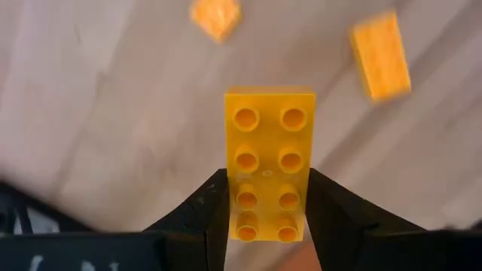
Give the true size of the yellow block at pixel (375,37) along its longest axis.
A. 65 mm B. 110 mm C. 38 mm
A. 65 mm
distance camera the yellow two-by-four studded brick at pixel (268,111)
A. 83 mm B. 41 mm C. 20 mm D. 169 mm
A. 83 mm
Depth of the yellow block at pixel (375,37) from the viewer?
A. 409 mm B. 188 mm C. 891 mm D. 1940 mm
B. 188 mm
